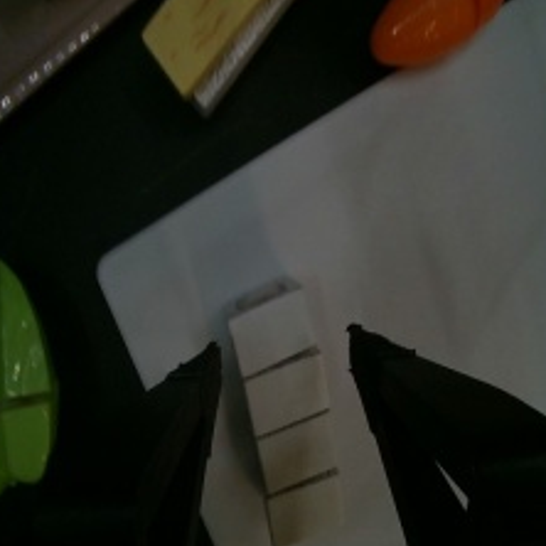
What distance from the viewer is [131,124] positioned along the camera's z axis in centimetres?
19.4

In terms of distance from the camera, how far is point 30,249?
19.3 centimetres

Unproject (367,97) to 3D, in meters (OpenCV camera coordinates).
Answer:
(0.049, -0.069, 0.203)

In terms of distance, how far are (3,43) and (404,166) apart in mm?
200

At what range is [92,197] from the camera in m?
0.194

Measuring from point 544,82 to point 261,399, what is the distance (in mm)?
199

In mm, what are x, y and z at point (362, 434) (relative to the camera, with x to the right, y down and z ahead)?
(50, 68, 213)

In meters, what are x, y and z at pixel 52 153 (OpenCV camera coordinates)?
(-0.108, -0.044, 0.191)

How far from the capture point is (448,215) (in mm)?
210

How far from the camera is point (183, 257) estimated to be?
199 mm

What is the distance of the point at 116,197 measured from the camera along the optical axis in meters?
0.196

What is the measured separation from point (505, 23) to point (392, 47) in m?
0.072

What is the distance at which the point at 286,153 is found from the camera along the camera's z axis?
202mm

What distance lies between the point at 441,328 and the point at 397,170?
7.0cm

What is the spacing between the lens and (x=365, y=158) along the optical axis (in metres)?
0.204

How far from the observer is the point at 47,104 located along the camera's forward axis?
0.190 m

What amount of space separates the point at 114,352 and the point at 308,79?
145 millimetres

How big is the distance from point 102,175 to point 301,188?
100 mm
